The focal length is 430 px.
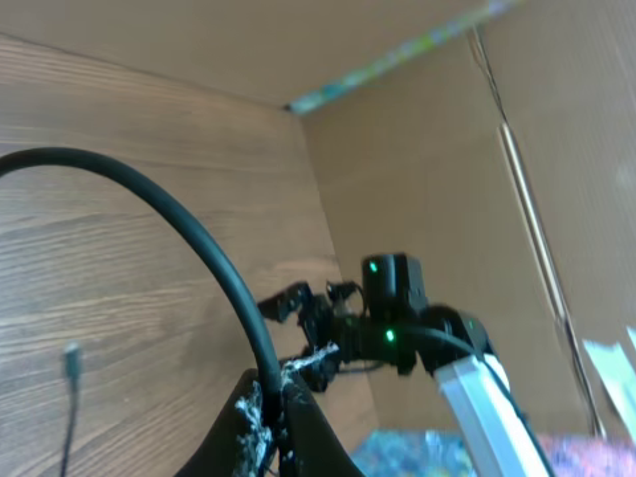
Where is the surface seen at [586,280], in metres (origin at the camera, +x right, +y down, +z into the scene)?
(0.480, 0.075, 0.816)

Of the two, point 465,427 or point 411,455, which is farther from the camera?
point 411,455

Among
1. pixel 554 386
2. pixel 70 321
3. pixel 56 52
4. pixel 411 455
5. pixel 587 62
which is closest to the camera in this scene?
pixel 70 321

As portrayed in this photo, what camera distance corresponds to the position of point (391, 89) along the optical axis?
0.995 metres

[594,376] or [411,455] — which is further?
[411,455]

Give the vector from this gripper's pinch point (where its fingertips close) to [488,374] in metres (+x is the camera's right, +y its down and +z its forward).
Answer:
(0.177, 0.101, 0.347)

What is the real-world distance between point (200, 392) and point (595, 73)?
86.0 centimetres

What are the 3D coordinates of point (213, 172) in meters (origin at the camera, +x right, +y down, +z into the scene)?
(-0.200, -0.125, 0.809)

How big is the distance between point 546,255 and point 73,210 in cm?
81.9

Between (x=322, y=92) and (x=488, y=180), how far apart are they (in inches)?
17.07

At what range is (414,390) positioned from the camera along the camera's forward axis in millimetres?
1001

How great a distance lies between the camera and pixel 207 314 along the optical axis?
27.93 inches

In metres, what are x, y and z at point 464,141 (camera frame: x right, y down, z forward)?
(0.299, -0.201, 0.917)

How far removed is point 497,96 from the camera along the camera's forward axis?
34.54 inches

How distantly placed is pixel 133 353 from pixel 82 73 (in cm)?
43.0

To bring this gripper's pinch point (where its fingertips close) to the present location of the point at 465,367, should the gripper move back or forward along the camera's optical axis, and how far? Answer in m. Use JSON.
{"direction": "forward", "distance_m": 0.350}

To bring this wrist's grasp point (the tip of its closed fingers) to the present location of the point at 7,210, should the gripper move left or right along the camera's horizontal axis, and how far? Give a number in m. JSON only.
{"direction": "left", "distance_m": 0.372}

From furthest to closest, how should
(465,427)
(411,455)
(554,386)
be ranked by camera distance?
1. (411,455)
2. (554,386)
3. (465,427)

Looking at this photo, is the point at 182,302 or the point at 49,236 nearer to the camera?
the point at 49,236

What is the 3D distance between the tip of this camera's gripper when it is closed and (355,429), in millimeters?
964

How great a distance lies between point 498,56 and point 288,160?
485 mm

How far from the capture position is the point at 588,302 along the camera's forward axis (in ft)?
2.674

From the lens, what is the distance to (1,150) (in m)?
0.505

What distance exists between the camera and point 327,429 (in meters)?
0.067

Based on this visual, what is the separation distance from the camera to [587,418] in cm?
82.7

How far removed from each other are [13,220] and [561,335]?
92.2 cm

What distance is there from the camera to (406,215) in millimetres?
995
